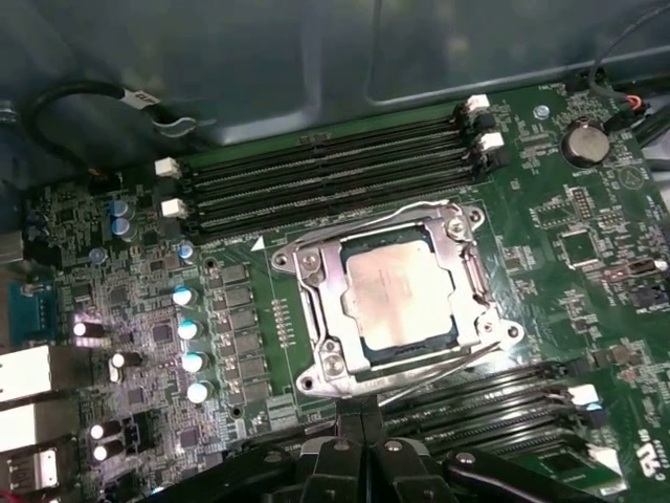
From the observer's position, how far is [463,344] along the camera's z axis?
179mm

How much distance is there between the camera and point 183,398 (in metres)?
0.177

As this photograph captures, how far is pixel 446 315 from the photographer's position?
0.590 feet

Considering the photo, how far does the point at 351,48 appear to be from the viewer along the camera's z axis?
6.44 inches

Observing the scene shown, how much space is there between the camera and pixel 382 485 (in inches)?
3.91

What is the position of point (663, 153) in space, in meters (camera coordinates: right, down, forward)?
(0.183, -0.057, 0.228)

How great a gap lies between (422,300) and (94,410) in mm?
147

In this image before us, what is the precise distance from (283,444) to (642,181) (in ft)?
0.698

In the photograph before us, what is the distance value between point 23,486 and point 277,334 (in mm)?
109

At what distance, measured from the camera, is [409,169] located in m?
0.200

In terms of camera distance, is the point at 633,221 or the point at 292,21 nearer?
the point at 292,21

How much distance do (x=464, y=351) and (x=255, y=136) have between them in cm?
14.1

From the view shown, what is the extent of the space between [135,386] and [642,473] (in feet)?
0.717

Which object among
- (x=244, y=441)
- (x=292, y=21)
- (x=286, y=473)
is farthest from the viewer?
(x=244, y=441)

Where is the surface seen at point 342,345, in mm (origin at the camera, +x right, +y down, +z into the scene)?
(4, 38, 177)

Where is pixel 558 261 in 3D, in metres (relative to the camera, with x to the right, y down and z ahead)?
(0.106, 0.003, 0.195)

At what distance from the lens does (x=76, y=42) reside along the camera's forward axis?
0.437 feet

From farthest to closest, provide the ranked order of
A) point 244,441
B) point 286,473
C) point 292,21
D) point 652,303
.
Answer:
point 652,303 → point 244,441 → point 292,21 → point 286,473

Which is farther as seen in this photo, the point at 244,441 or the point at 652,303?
the point at 652,303

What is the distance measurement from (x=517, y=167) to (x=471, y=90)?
4.5 cm

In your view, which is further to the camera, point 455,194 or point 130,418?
point 455,194

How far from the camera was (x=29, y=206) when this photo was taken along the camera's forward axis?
0.194 m

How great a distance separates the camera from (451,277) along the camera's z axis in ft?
0.606
